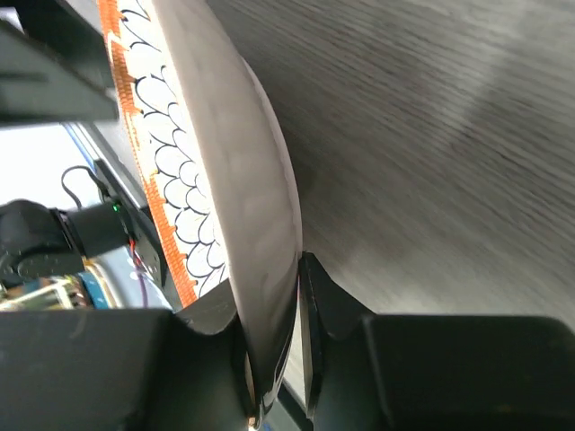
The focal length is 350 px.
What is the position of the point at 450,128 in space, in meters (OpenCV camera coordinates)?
(0.051, -0.027, 0.110)

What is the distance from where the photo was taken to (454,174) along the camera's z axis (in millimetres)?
115

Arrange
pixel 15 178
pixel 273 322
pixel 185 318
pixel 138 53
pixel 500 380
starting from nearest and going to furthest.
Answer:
pixel 500 380 < pixel 185 318 < pixel 273 322 < pixel 138 53 < pixel 15 178

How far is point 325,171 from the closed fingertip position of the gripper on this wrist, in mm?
44

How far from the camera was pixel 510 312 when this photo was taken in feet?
0.379

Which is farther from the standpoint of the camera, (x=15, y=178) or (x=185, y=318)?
(x=15, y=178)

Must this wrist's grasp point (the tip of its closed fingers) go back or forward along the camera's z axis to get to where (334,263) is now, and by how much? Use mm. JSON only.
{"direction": "forward", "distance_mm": 28}

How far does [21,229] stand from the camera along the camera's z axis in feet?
1.179

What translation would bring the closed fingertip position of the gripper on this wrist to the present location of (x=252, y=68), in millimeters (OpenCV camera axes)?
(-15, -91, 24)

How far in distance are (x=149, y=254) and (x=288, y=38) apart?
0.341 m

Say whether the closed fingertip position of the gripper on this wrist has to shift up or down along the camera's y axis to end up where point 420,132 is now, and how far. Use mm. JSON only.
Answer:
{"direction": "up", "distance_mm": 46}

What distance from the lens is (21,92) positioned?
0.183 metres

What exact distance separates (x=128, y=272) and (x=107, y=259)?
0.149m

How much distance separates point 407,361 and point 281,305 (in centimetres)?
7.2

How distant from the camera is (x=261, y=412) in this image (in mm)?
96

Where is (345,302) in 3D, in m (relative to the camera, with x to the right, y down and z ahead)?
(0.014, 0.022, 0.089)

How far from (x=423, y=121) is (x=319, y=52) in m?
0.052

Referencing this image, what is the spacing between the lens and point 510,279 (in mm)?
112

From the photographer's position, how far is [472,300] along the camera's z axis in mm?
125

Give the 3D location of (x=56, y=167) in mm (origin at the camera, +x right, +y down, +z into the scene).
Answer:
(-447, -92, 669)

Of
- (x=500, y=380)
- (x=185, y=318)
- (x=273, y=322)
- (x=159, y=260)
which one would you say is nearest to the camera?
(x=500, y=380)

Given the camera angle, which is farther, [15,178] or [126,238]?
[15,178]

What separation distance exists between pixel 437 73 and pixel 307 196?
0.275 ft

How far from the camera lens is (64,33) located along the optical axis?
0.242 m

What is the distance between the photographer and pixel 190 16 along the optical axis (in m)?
0.081

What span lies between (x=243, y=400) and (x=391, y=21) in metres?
0.116
